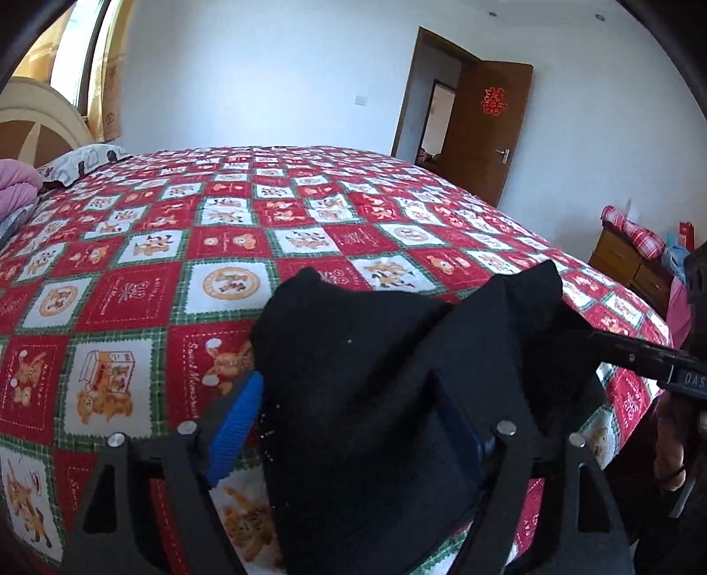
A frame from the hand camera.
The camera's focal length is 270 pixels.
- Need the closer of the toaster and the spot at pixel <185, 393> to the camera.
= not visible
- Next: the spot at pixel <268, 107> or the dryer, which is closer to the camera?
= dryer not found
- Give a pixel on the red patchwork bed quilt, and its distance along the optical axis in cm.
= <186, 248>, 25 cm
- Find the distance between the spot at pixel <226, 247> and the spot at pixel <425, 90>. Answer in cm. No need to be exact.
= 476
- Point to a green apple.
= not in view
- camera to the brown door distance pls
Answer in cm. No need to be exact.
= 199
